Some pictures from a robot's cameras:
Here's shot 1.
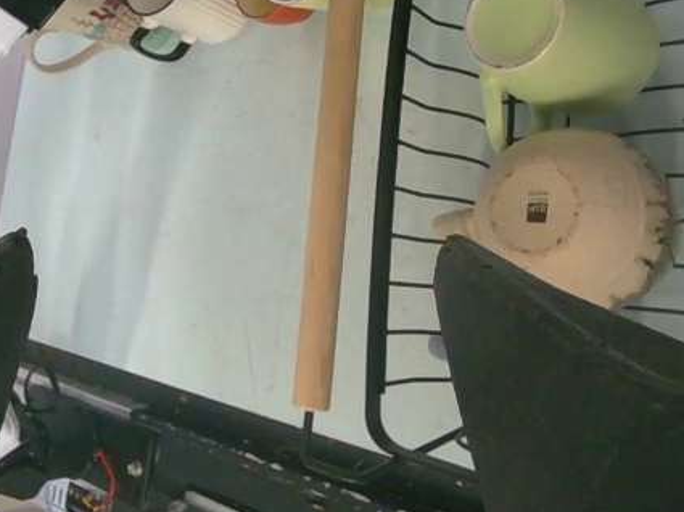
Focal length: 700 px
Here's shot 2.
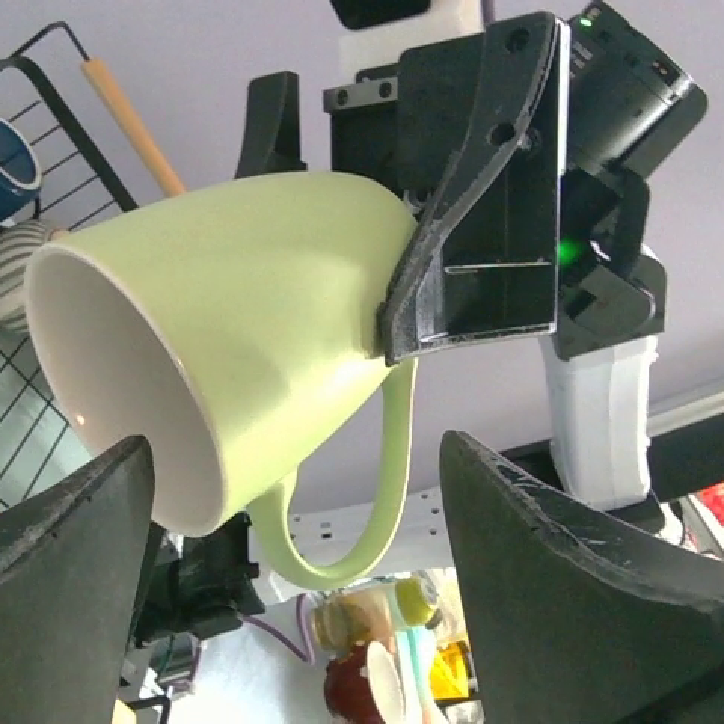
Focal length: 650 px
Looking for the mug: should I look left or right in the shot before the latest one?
right
